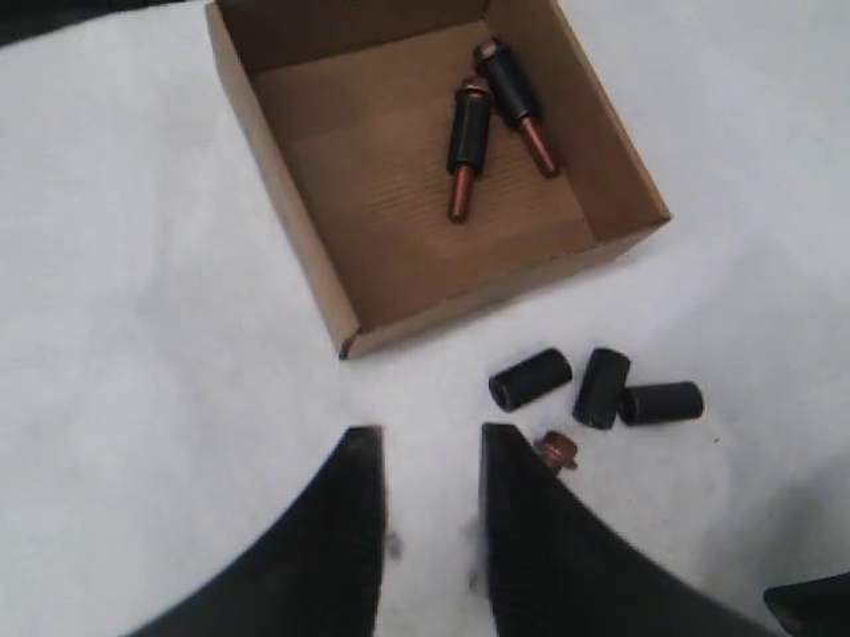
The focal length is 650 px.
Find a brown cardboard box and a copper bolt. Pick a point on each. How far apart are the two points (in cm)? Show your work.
Brown cardboard box: at (340, 86), depth: about 31.9 cm
Copper bolt: at (555, 450), depth: about 27.5 cm
Difference across the image: about 19.1 cm
Depth difference = 31.9 - 27.5 = 4.4 cm
Straight-line distance = sqrt(difference across the image^2 + depth difference^2) = sqrt(19.1^2 + 4.4^2) = 19.6 cm
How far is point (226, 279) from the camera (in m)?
0.282
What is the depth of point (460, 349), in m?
0.294
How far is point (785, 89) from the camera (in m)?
0.375
